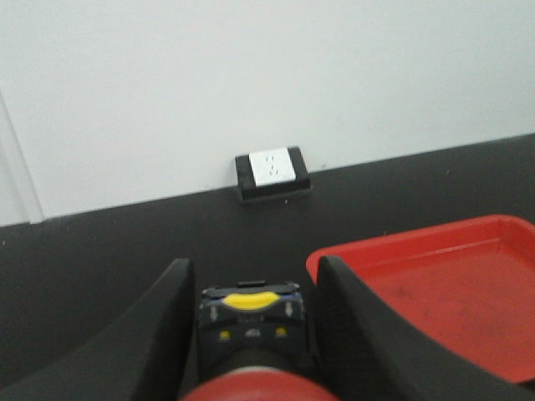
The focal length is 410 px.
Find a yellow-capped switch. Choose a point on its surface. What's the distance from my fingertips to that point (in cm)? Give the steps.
Where the fingertips would meet: at (259, 285), depth: about 12.0 cm
Yellow-capped switch: at (261, 300), depth: about 10.7 cm
Ahead = object depth - fingertip depth = 10.7 - 12.0 = -1.3 cm
Right of the fingertips: about 0.0 cm
Down from the fingertips: about 0.1 cm
Total distance = sqrt(ahead^2 + right^2 + down^2) = sqrt((-1.3)^2 + 0.0^2 + 0.1^2) = 1.3 cm
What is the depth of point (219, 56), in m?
0.84
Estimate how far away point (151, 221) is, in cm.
82.5
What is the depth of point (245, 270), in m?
0.63
